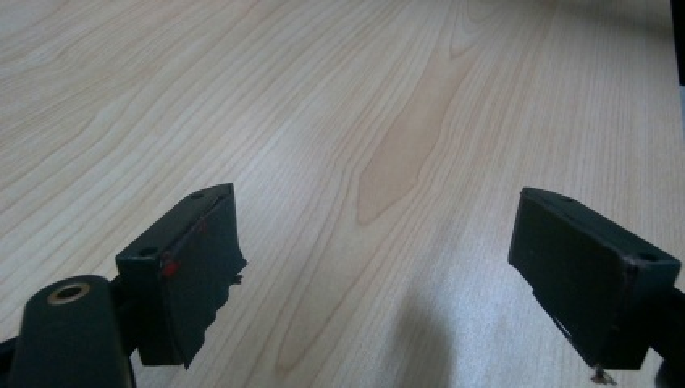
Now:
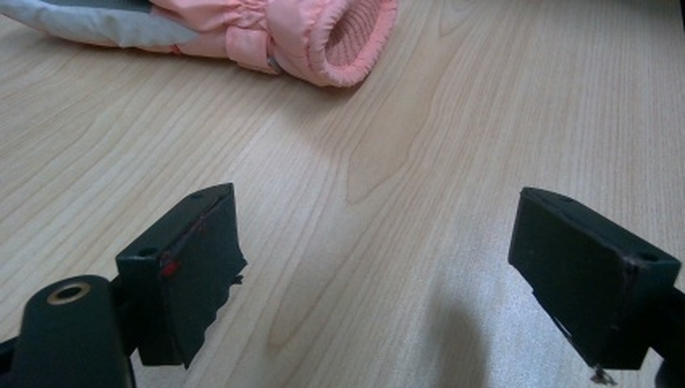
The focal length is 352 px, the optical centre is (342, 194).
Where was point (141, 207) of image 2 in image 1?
[145, 213]
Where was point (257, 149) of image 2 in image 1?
[267, 160]
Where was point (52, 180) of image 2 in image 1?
[50, 177]
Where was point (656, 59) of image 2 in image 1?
[652, 99]
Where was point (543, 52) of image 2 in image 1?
[548, 83]
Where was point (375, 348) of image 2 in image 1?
[383, 375]
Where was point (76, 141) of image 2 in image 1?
[76, 136]
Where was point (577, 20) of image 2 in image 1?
[580, 53]
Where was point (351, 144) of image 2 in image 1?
[362, 162]
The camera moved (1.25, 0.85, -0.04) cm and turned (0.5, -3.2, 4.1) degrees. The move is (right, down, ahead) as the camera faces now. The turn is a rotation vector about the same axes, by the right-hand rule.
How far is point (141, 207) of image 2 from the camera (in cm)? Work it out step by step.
Same point in image 1: (145, 213)
Lens distortion: small
Corrected for the turn = (145, 213) rotated by (-0.5, 3.2, -4.1) degrees = (172, 228)
Parallax in x = 172 - 141 = 31 px
Pixels from centre = 172 - 342 = -170 px
Depth = (focal length · move right - pixels from centre · move ahead) / parallax = (352 · 1.25 - (-170) · (-0.04)) / 31 = (440 - 6.8) / 31 = 433.2 / 31 = 14.0 cm
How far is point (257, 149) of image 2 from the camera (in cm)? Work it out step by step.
Same point in image 1: (267, 160)
Lens distortion: small
Corrected for the turn = (267, 160) rotated by (-0.5, 3.2, -4.1) degrees = (285, 168)
Parallax in x = 285 - 257 = 28 px
Pixels from centre = 285 - 342 = -57 px
Depth = (focal length · move right - pixels from centre · move ahead) / parallax = (352 · 1.25 - (-57) · (-0.04)) / 28 = (440 - 2.28) / 28 = 437.72 / 28 = 15.6 cm
